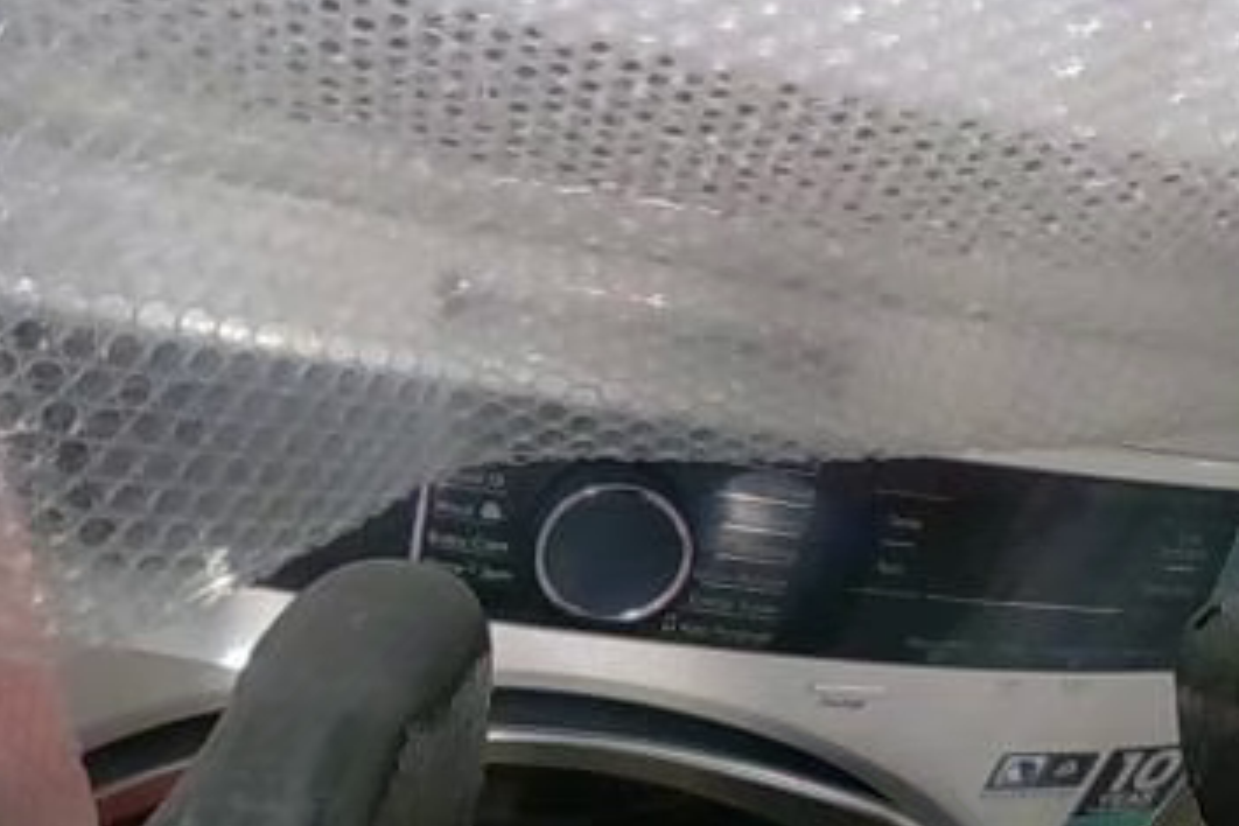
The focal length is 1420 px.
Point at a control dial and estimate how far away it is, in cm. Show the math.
Position in the image: (614, 551)
Opposite edges: (537, 551), (691, 551)
Apparent size = 691 - 537 = 154 px
Real size ≈ 5.1 cm
Distance = focal length × real size / apparent size = 1420 × 5.1 / 154 = 47.0 cm
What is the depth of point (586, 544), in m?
0.46
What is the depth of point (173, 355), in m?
0.37
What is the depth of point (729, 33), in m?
0.31
